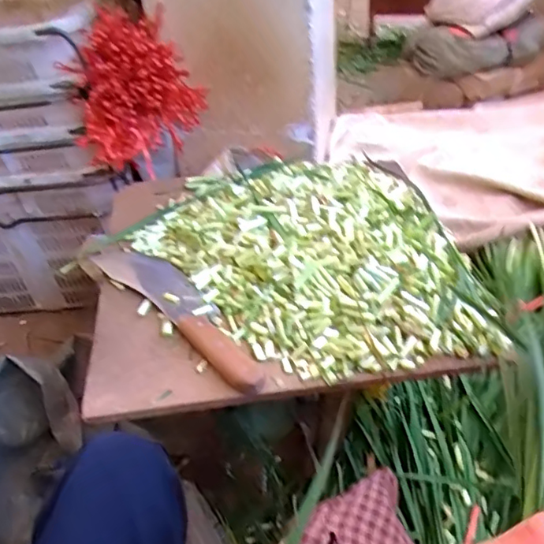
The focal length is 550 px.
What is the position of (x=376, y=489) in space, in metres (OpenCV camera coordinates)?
(0.098, 0.204, 0.520)

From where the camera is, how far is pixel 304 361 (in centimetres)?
58.0

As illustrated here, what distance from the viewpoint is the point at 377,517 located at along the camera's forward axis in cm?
49.3

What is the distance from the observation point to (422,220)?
713mm

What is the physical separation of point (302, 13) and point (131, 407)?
678mm

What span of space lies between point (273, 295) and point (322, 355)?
3.69 inches

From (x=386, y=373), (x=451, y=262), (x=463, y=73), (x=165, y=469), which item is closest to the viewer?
(x=165, y=469)

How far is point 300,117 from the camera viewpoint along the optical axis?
3.252 feet

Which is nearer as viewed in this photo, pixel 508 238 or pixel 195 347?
pixel 195 347

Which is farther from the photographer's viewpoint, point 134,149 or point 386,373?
point 134,149

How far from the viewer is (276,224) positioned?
71.6 centimetres

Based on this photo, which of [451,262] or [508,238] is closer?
[451,262]

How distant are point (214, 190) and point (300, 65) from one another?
29.0 centimetres

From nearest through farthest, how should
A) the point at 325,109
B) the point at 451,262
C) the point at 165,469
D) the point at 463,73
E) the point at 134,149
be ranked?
1. the point at 165,469
2. the point at 451,262
3. the point at 134,149
4. the point at 325,109
5. the point at 463,73

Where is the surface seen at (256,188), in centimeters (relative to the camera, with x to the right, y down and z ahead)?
(-2.2, -12.2, 80.7)

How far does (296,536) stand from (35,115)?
0.773 meters

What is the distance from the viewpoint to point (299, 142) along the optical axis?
3.371 feet

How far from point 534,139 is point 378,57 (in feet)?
4.257

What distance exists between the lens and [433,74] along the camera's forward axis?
1917mm

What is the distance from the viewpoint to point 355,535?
470 mm

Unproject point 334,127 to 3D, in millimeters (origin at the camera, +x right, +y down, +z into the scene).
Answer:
(169, -390, 1494)

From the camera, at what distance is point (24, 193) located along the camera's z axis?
3.341ft

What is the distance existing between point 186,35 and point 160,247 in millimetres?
462
